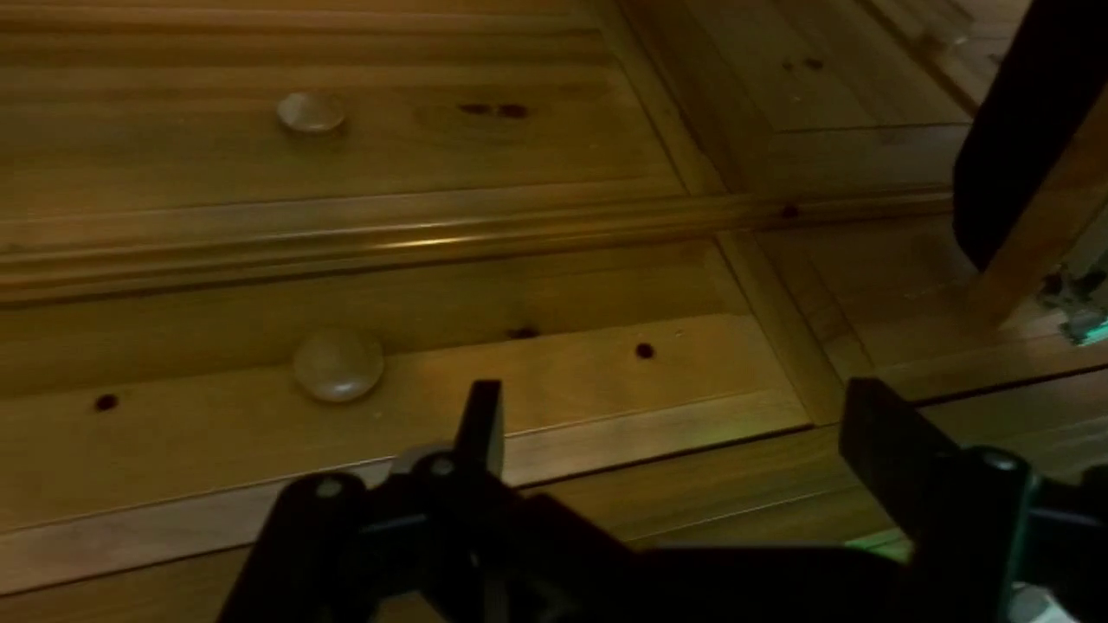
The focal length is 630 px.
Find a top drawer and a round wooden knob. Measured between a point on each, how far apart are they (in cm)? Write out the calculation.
Top drawer: pixel (563, 371), depth ≈ 36.5 cm
Round wooden knob: pixel (337, 369), depth ≈ 32.2 cm
Difference in the image plane ≈ 11.5 cm
Depth difference = 36.5 - 32.2 = 4.3 cm
Straight-line distance = √(difference in the image plane² + depth difference²) = √(11.5² + 4.3²) = 12.3 cm
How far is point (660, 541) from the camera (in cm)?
31.5
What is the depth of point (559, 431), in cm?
34.2
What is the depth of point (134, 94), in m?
0.43
